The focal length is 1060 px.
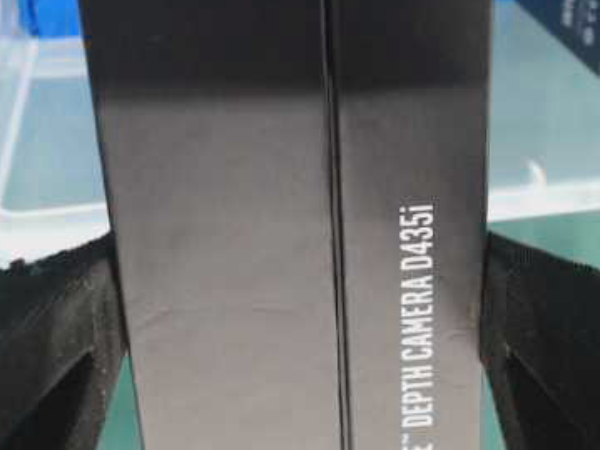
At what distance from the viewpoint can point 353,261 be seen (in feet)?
0.504

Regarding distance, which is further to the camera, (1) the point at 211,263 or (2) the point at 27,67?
(2) the point at 27,67

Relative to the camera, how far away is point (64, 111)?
373 mm

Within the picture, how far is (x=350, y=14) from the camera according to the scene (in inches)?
5.46

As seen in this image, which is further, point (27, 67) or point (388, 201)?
point (27, 67)

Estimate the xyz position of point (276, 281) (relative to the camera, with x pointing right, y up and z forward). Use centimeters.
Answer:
(-0.3, -0.8, 15.4)

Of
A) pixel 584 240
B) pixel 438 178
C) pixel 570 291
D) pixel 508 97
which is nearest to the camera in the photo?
pixel 570 291

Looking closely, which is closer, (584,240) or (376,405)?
(376,405)

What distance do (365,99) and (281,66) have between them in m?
0.012

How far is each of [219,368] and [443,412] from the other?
3.5 centimetres

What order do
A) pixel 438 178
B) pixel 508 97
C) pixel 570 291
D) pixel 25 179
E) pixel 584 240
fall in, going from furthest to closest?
pixel 584 240, pixel 508 97, pixel 25 179, pixel 438 178, pixel 570 291

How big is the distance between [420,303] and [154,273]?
0.038 m

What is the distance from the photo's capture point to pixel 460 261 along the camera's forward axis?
0.154 metres

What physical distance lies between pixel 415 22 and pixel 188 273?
4.7 centimetres

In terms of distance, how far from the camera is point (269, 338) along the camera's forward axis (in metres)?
0.158

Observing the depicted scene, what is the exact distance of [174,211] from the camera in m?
0.149

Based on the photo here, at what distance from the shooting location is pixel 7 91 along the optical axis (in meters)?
0.352

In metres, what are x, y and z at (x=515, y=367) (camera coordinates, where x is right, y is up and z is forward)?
(0.029, -0.019, 0.144)

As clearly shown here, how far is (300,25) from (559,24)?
27.2 cm

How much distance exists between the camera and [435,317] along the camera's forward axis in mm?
158

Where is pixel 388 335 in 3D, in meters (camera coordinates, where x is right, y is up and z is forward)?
(0.013, -0.016, 0.159)

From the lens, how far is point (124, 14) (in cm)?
13.6
